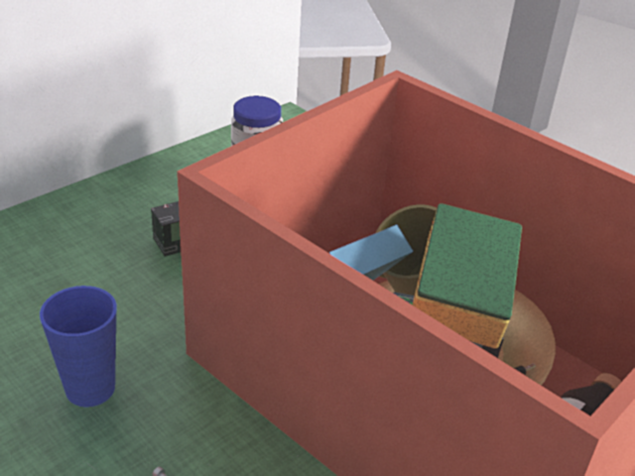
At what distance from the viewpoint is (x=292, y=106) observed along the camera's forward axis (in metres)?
1.275

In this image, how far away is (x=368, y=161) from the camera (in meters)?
0.916

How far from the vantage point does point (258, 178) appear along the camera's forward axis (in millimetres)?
784

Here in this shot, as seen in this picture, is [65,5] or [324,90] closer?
[65,5]

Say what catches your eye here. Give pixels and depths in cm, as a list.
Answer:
- sponge (469, 274): 66.7 cm

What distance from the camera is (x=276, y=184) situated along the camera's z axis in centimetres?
81.0

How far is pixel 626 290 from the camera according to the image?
2.614 feet

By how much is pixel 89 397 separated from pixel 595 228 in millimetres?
500

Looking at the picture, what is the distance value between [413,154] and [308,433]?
33.4 cm

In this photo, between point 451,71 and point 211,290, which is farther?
point 451,71

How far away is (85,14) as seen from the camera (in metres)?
0.972

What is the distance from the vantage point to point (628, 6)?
3617 mm

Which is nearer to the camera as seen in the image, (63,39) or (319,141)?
(319,141)

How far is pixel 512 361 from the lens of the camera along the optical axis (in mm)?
791

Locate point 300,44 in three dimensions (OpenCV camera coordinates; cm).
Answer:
(-4.6, -51.8, 224.1)

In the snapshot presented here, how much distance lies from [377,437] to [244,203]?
0.218m

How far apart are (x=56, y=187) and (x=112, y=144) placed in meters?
0.092

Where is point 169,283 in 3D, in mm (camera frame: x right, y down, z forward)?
(-165, 50, 935)
